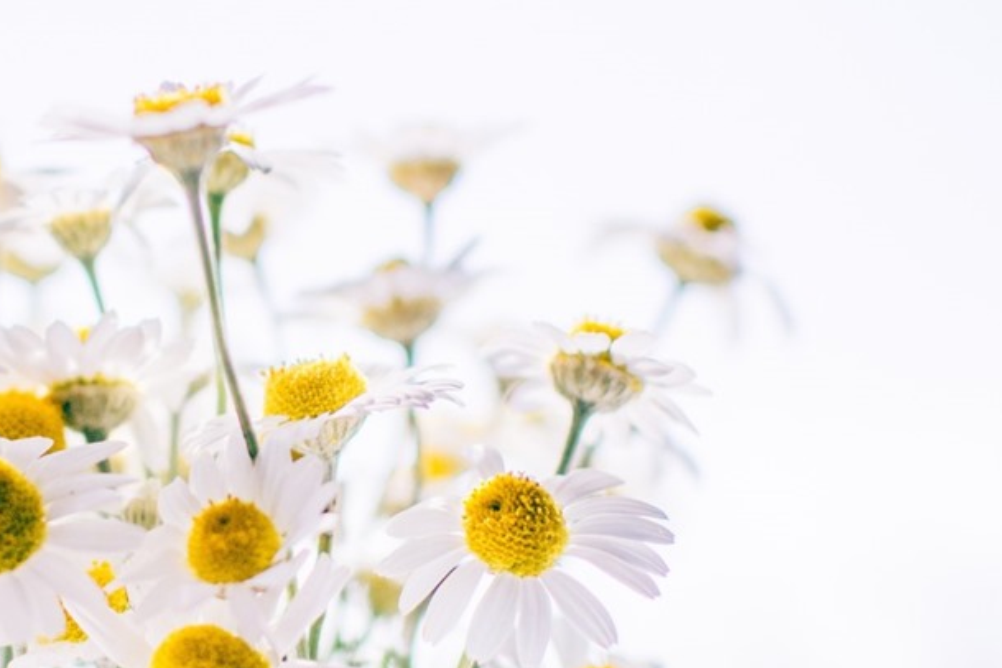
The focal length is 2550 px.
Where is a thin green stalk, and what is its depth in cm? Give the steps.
Location: (219, 315)
Edge pixels: (188, 176), (250, 456)
Apparent size = sqrt((250 - 188)**2 + (456 - 176)**2) = 287 px
Real size ~ 3.4 cm
Distance from the camera = focal length * real size / apparent size = 2550 * 3.4 / 287 = 30.2 cm
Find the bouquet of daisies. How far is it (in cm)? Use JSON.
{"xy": [129, 553], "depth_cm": 30.0}
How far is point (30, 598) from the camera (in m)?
0.293
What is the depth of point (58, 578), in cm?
29.5
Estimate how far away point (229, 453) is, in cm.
29.7
